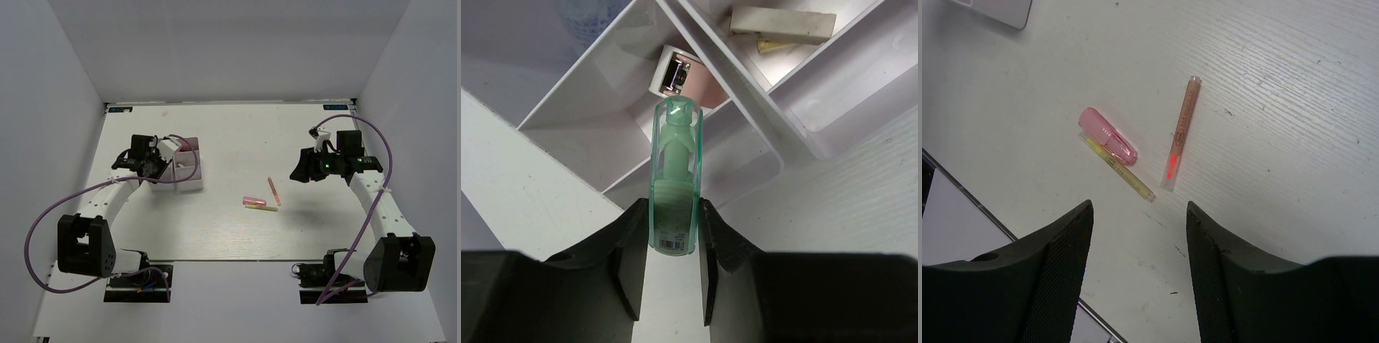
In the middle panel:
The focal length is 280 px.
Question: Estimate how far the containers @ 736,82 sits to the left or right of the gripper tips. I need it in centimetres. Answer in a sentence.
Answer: Seen from the wrist camera, the containers @ 736,82 are offset from the fingertips by 3.0 centimeters right.

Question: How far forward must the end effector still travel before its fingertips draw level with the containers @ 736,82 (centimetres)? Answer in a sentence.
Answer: The forward offset of the containers @ 736,82 from the gripper's fingertips along the gripper's pointing direction is 3.6 centimeters.

